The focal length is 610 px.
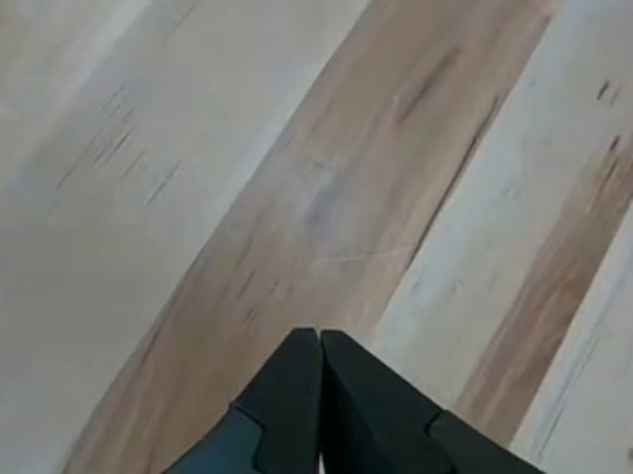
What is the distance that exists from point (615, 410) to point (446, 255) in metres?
0.059

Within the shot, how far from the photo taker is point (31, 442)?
12.3 centimetres

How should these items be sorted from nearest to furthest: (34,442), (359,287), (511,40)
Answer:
(34,442) → (359,287) → (511,40)

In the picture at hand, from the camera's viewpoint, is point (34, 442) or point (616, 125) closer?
point (34, 442)

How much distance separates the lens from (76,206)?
133 millimetres

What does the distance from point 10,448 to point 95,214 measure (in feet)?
0.173

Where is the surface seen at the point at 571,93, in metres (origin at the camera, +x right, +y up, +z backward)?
(0.068, 0.038, -0.170)

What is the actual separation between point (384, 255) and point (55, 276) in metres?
0.076

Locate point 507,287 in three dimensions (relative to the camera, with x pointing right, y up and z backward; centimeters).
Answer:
(4.7, -1.3, -15.6)

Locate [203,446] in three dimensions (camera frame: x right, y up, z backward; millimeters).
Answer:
(-12, -22, -63)

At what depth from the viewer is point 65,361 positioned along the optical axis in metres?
0.127

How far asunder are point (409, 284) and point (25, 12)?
110mm

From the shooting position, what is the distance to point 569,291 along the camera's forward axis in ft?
0.526

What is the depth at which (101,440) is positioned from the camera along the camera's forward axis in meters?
0.126

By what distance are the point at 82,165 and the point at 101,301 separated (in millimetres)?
31

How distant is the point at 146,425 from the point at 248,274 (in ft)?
0.132

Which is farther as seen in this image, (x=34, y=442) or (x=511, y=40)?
(x=511, y=40)

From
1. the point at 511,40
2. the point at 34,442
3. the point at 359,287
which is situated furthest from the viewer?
the point at 511,40

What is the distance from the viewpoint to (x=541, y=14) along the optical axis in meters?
0.172

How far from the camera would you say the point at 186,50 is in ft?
0.475

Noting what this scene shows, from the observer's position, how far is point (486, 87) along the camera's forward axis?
0.537 ft

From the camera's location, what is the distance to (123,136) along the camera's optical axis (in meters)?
0.138

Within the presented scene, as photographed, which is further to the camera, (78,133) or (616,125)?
(616,125)
